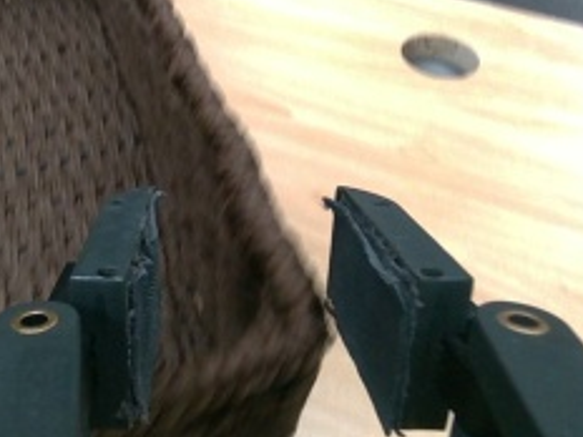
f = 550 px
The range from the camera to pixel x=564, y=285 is 27 cm.
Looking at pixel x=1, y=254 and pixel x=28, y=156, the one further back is pixel x=28, y=156.
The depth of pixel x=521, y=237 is 28 cm.
